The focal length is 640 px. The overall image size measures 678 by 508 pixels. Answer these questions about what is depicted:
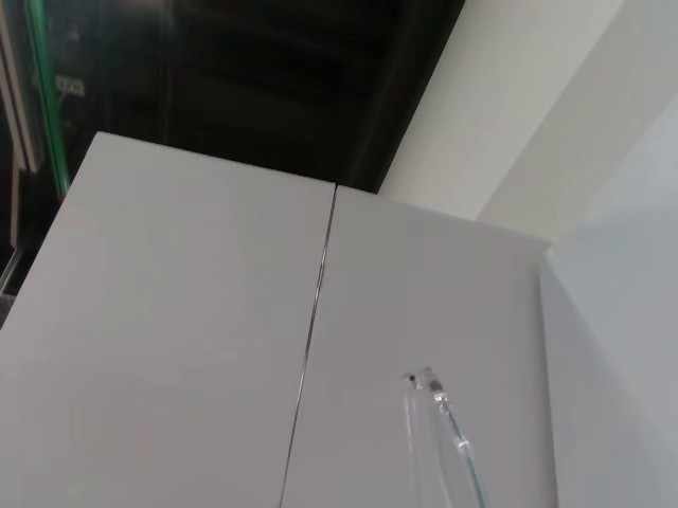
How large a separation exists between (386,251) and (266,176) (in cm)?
21.5

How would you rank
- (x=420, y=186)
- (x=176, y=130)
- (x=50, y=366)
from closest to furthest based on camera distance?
(x=50, y=366) < (x=420, y=186) < (x=176, y=130)

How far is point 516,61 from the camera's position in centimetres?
152.7

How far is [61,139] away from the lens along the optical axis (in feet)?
9.957

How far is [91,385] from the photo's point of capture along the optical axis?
77.3 centimetres

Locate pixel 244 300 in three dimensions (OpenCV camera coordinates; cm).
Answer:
(-13.8, 6.0, 86.7)

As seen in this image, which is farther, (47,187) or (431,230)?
(47,187)

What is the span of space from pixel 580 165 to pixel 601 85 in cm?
14.1

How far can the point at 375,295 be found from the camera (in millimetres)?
922

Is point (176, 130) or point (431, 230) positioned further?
point (176, 130)

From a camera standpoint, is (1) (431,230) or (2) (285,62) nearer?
(1) (431,230)

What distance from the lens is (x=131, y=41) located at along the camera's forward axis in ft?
8.741

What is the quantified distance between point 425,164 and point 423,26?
469 mm

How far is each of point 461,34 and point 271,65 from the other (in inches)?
35.27

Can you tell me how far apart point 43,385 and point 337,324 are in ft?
1.212

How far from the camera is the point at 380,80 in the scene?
8.138 ft

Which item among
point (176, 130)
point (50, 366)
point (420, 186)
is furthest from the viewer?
point (176, 130)

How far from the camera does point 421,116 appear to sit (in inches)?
93.51

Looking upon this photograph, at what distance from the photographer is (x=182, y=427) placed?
2.541ft

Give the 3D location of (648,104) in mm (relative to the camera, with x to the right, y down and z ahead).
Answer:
(451, -226, 966)

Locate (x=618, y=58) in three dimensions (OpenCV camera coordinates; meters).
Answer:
(0.452, -0.328, 1.077)

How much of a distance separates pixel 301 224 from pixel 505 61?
2.996ft

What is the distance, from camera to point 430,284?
37.76 inches
